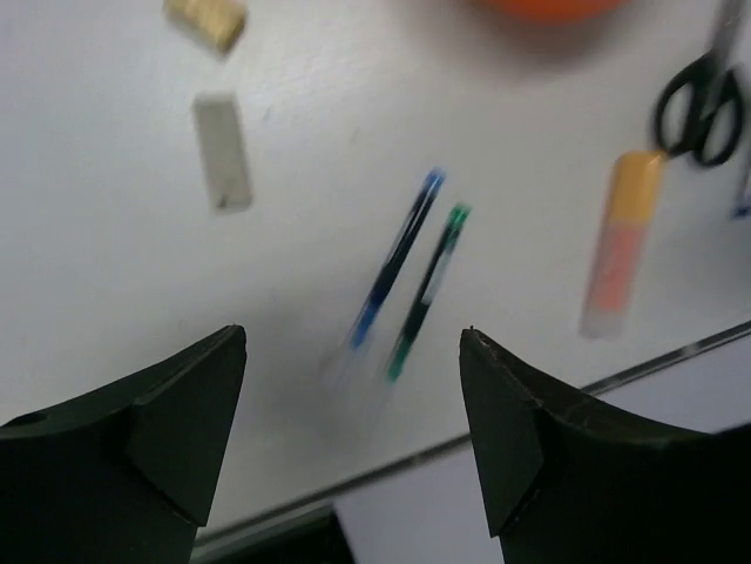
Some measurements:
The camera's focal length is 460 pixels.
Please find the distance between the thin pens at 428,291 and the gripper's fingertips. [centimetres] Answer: It measures 13.6 centimetres.
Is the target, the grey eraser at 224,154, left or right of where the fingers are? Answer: Left, as far as I can tell.
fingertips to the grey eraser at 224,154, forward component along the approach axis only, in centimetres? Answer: The grey eraser at 224,154: 12.9 centimetres.
